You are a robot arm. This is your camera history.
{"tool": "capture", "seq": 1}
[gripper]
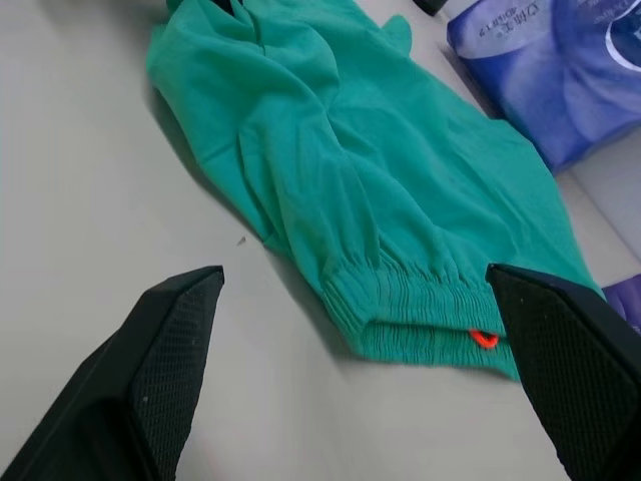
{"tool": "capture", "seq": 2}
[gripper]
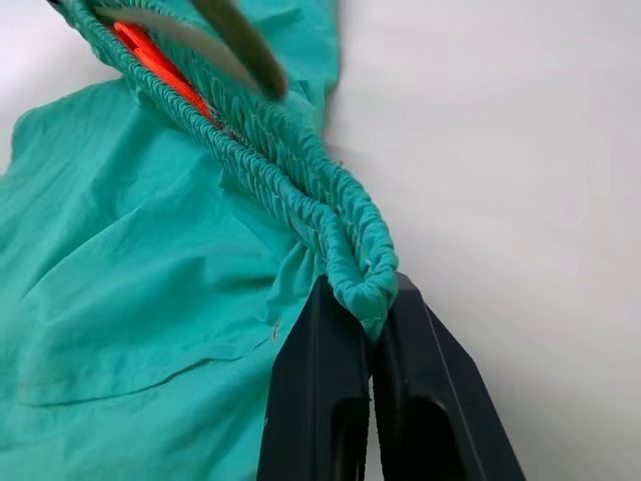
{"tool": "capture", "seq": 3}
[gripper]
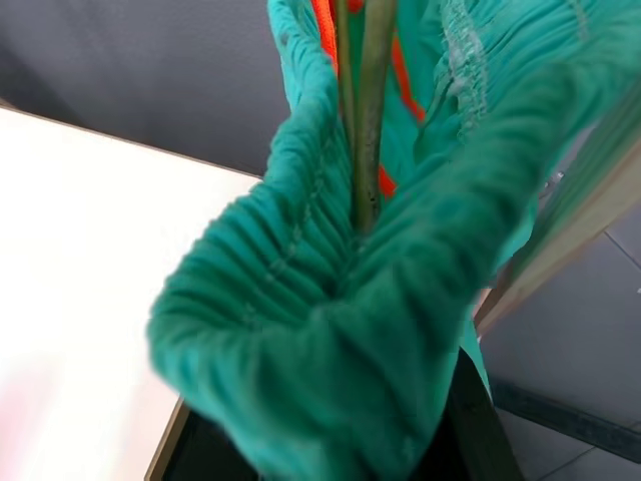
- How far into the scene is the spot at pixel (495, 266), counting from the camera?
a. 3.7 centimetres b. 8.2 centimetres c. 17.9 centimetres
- b
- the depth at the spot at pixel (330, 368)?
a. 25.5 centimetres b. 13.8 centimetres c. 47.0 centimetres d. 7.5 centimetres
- d
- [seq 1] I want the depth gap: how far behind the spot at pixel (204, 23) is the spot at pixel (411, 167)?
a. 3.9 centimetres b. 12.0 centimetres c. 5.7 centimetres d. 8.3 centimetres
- d
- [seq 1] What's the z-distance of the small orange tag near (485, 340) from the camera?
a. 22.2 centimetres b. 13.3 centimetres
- a
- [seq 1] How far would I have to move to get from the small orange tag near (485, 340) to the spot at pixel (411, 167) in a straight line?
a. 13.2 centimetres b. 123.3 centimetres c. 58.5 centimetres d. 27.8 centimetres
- a
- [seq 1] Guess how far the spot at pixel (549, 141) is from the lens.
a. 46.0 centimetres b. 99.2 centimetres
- a
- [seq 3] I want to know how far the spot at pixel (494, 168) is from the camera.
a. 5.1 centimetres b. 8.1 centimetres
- b
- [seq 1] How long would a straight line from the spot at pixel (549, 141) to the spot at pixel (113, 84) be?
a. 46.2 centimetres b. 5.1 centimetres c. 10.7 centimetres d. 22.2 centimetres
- a
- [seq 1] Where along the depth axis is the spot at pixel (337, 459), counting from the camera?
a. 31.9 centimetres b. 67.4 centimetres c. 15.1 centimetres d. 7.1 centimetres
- c
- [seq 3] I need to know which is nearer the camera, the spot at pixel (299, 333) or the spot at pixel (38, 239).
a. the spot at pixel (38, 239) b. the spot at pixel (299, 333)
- b
